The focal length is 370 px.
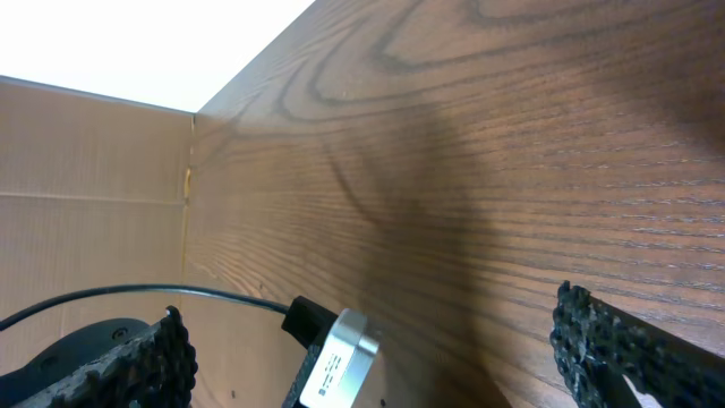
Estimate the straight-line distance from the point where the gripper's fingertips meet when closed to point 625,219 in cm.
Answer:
13.0

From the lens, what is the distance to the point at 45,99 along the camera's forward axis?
0.72 metres

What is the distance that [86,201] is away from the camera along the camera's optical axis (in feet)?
2.52

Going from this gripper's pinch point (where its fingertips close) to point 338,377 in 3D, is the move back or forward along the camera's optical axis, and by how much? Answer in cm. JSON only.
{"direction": "forward", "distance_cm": 8.1}

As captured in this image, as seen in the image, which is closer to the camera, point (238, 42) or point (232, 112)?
point (238, 42)

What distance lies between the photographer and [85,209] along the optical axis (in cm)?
76.7

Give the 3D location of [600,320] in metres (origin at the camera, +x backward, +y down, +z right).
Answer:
(-0.080, 0.026, 0.053)

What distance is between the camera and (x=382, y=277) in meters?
0.28

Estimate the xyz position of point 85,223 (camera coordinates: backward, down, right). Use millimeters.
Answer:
(-767, 46, -577)

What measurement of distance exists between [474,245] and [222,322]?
0.50 meters

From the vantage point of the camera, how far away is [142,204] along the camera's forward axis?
2.719ft

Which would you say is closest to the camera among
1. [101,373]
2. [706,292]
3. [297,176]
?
[101,373]

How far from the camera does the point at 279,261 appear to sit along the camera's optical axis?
0.43 m

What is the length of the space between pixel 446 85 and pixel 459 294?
5.22 inches

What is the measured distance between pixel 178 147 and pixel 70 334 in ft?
2.54

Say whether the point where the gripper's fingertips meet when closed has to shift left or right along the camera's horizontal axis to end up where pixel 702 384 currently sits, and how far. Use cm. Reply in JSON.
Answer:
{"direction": "right", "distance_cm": 5.6}

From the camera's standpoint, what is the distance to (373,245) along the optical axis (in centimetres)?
29.0

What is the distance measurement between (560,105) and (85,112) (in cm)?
89.5

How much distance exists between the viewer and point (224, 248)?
60.6 cm

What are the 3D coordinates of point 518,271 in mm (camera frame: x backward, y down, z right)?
(-190, 36, 83)

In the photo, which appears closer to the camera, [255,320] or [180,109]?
[255,320]

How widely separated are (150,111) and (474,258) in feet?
2.80

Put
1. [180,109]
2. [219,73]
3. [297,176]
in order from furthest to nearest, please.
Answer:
1. [180,109]
2. [219,73]
3. [297,176]

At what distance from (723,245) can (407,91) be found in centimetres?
19.5

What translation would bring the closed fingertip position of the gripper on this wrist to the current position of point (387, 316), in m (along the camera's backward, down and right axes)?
(-0.175, 0.049, 0.021)

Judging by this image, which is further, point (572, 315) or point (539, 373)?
point (539, 373)

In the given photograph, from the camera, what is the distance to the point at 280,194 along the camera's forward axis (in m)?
0.44
